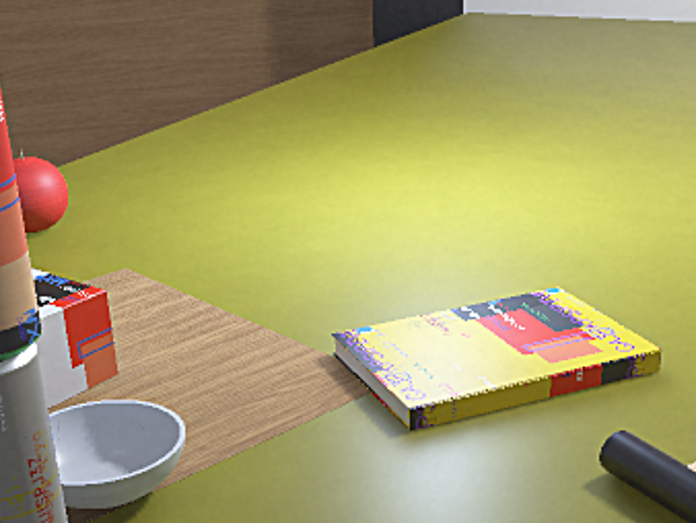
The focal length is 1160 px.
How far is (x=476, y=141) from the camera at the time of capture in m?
1.42

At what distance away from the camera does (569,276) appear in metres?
0.99

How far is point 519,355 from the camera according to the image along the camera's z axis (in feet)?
2.66

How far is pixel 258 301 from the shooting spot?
3.174ft

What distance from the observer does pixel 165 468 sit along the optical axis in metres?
0.66

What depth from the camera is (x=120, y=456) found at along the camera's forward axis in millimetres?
719

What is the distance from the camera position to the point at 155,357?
2.855 ft

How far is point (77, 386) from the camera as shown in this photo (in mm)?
813

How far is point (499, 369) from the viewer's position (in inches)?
31.09
